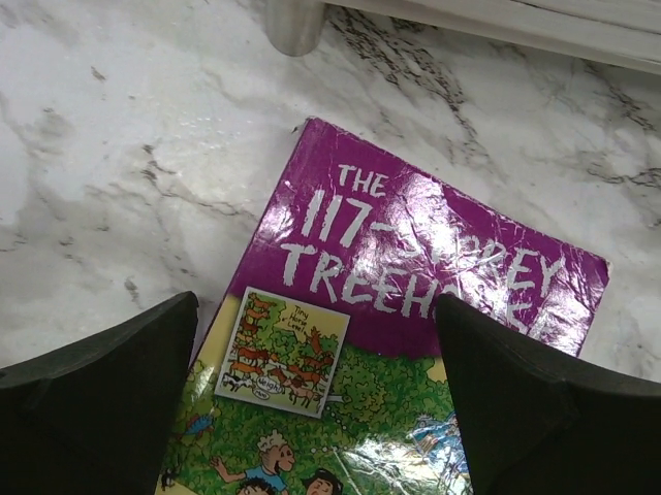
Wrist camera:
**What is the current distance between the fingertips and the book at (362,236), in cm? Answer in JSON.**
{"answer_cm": 3.0}

